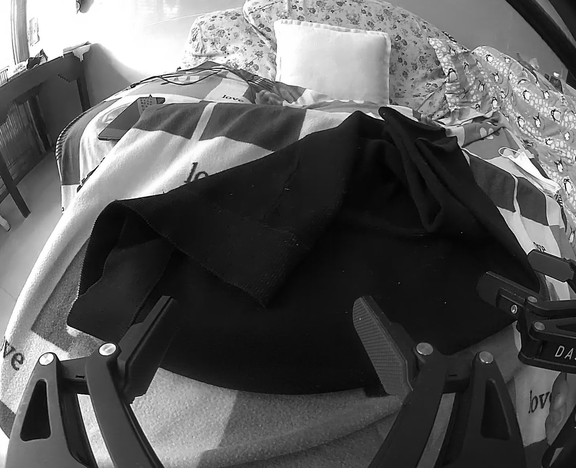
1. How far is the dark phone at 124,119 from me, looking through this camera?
0.352 m.
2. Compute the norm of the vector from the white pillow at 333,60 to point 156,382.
0.812 m.
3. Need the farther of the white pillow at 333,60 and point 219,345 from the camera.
The white pillow at 333,60.
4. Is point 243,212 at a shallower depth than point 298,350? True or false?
False.
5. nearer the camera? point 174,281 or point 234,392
Point 234,392.
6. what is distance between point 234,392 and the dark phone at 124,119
0.482 m.
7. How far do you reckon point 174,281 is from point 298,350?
0.089 m.
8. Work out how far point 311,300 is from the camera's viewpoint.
0.150 m.
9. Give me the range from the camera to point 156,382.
0.110 m.
